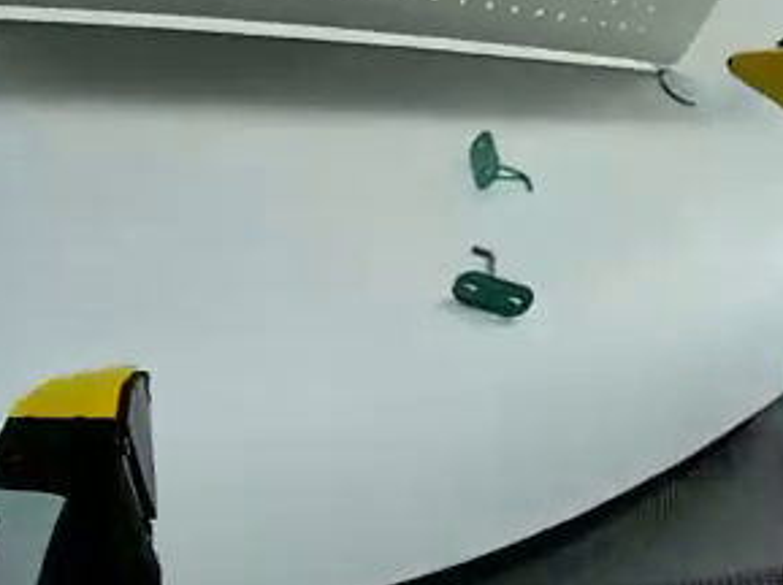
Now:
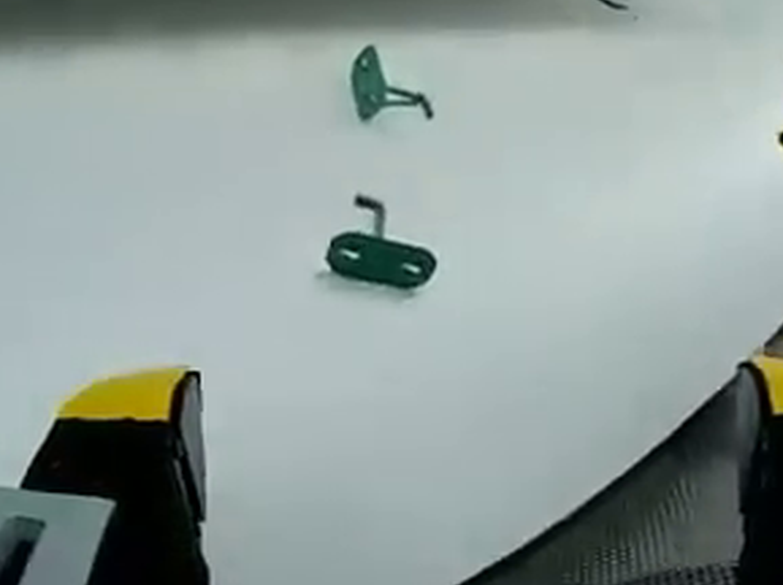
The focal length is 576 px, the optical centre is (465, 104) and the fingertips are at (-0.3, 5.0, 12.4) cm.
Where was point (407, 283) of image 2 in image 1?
[511, 312]
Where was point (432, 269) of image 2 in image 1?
[530, 302]
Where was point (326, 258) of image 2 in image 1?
[452, 290]
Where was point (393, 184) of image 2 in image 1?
[502, 239]
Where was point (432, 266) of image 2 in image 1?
[530, 299]
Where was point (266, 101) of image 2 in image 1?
[400, 169]
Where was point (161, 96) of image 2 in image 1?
[312, 156]
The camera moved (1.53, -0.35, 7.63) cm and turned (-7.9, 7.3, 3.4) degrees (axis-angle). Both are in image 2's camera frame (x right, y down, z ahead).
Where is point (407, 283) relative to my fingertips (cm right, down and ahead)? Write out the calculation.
Same point in image 1: (511, 312)
Lens distortion: too large to triangulate
Depth ≈ 23.2 cm
Right of the camera ≈ -2.4 cm
Down from the camera ≈ 7.5 cm
Offset = (right, down, depth) − fingertips = (-2.4, 7.5, 23.2) − (-0.3, 5.0, 12.4) = (-2.1, 2.5, 10.8) cm
Would the fingertips close on that exact spot? no
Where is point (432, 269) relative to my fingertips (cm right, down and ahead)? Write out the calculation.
Same point in image 1: (530, 302)
Lens distortion: too large to triangulate
Depth ≈ 23.1 cm
Right of the camera ≈ -1.4 cm
Down from the camera ≈ 6.8 cm
Offset = (right, down, depth) − fingertips = (-1.4, 6.8, 23.1) − (-0.3, 5.0, 12.4) = (-1.1, 1.8, 10.7) cm
Would the fingertips close on that exact spot? no
